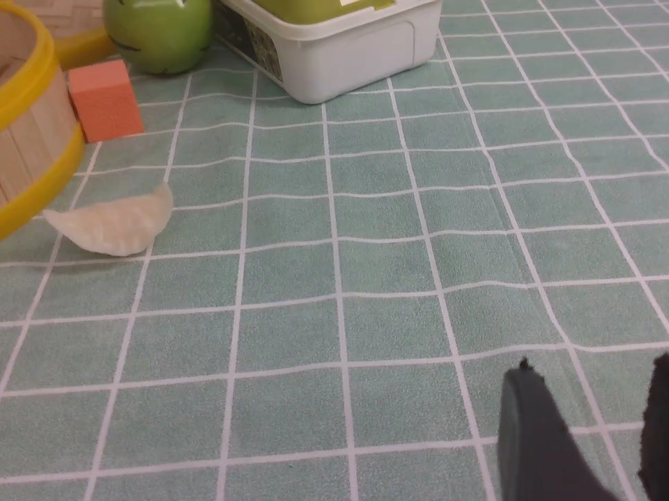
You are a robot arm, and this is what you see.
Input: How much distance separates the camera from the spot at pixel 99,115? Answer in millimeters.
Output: Estimated at 401 mm.
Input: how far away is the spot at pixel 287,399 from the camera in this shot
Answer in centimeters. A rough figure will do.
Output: Somewhere near 26 cm.
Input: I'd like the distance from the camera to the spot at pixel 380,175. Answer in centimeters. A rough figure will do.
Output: About 37 cm.
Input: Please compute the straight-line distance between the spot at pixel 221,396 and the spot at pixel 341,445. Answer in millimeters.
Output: The distance is about 55 mm.
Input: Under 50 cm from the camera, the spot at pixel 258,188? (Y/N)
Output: Y
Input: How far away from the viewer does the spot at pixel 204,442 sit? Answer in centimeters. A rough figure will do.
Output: Roughly 24 cm from the viewpoint.
